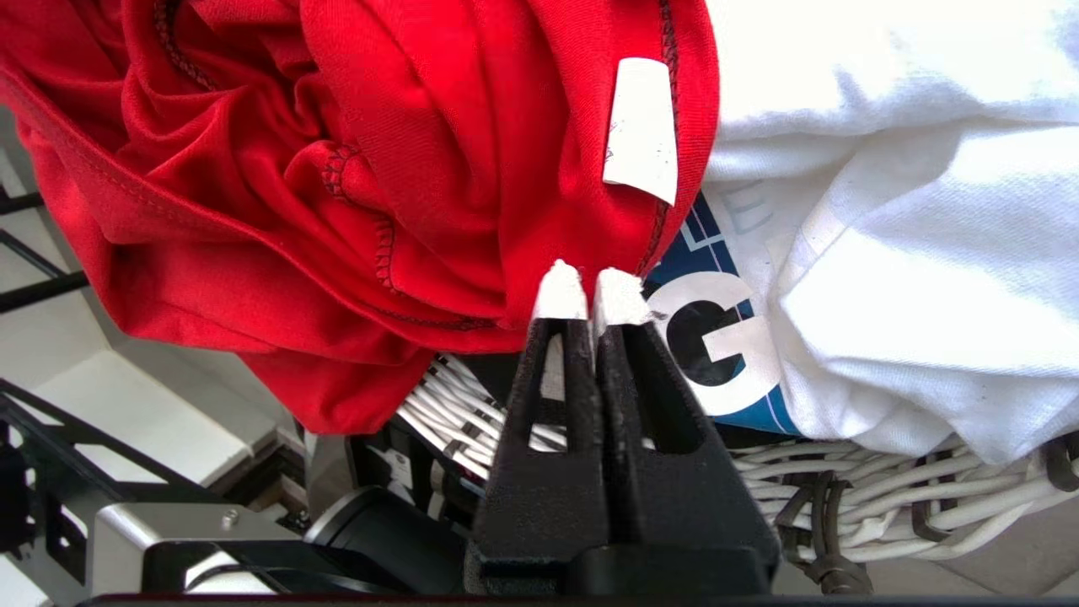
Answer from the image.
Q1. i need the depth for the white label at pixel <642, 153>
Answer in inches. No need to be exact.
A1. Looks like 5 inches.

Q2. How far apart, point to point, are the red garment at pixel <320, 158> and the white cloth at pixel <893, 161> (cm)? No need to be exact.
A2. Around 15 centimetres, point to point.

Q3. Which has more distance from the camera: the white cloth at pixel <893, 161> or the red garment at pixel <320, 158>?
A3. The red garment lies farther out.

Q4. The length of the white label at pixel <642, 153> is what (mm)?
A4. Best guess, 26 millimetres.

